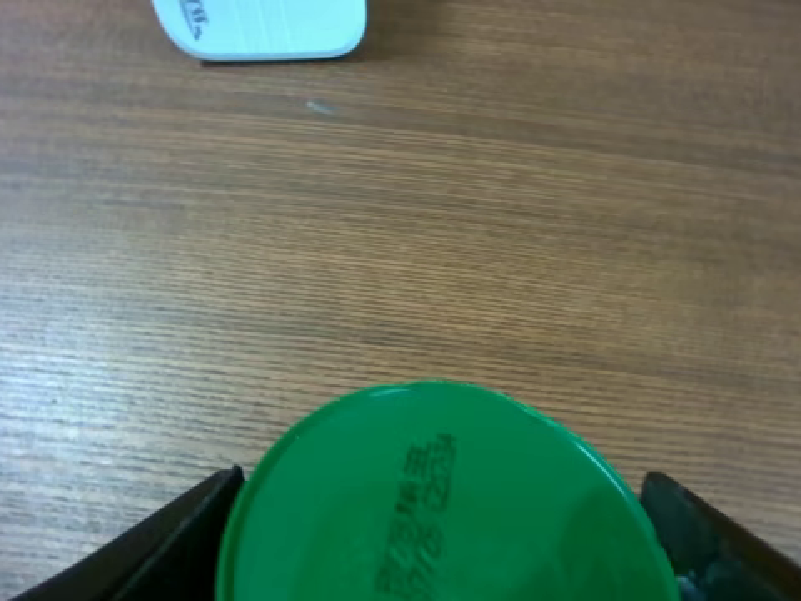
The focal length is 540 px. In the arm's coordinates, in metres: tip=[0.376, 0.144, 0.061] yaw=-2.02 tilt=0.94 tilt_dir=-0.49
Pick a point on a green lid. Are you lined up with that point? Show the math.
Green lid: pixel (426, 498)
Spot straight below the gripper: (440, 497)
Gap right in the image ≈ -0.003 m
Gap up in the image ≈ -0.003 m
Image right, in the arm's axes = (cos(yaw), sin(yaw)) = (cos(-2.02), sin(-2.02)) = (-0.434, -0.901)
Image up, in the arm's axes = (-sin(yaw), cos(yaw)) = (0.901, -0.434)
Move = gap right × image right + gap up × image up = -0.003 × (-0.434, -0.901) + (-0.003) × (0.901, -0.434) = (-0.001, 0.004) m
Goal = tip + move = (0.376, 0.144) + (-0.001, 0.004) = (0.375, 0.148) m
Distance to move = √((-0.001)² + 0.004²) = 0.004 m
Lined up (within 0.02 m)? 0.004 < 0.02, so yes
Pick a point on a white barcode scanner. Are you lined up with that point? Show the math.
White barcode scanner: pixel (222, 30)
Spot straight below the gripper: (440, 497)
Gap right in the image ≈ -0.096 m
Gap up in the image ≈ 0.202 m
Image right, in the arm's axes = (cos(yaw), sin(yaw)) = (cos(-2.02), sin(-2.02)) = (-0.434, -0.901)
Image up, in the arm's axes = (-sin(yaw), cos(yaw)) = (0.901, -0.434)
Move = gap right × image right + gap up × image up = -0.096 × (-0.434, -0.901) + 0.202 × (0.901, -0.434) = (0.224, -0.001) m
Goal = tip + move = (0.376, 0.144) + (0.224, -0.001) = (0.600, 0.143) m
Distance to move = √(0.224² + (-0.001)²) = 0.224 m
Lined up (within 0.02 m)? 0.224 ≥ 0.02, so no
